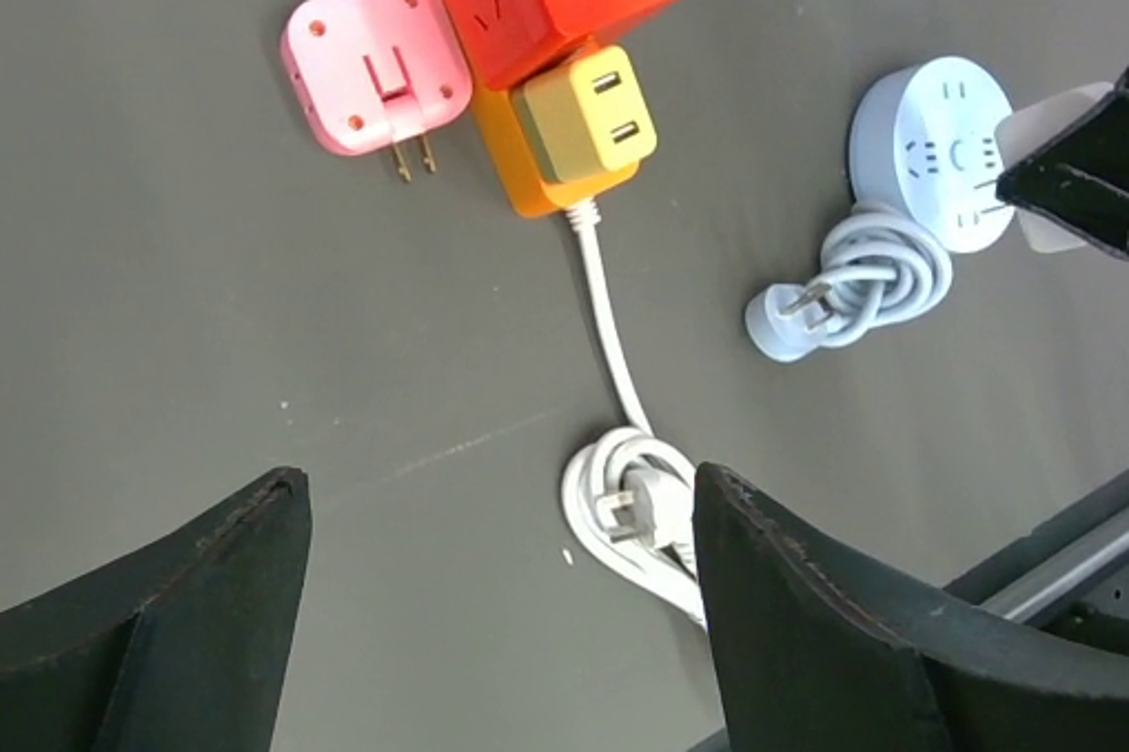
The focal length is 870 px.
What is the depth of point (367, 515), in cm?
34.6
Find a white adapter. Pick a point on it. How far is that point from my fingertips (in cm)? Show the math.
Where the fingertips would meet: pixel (498, 488), depth: about 14.9 cm
White adapter: pixel (928, 163), depth: about 43.0 cm
Ahead = object depth - fingertip depth = 43.0 - 14.9 = 28.1 cm
Right of the fingertips: about 21.7 cm
Down from the fingertips: about -12.6 cm
Total distance = sqrt(ahead^2 + right^2 + down^2) = sqrt(28.1^2 + 21.7^2 + (-12.6)^2) = 37.7 cm
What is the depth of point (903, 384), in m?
0.470
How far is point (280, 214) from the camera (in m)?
0.327
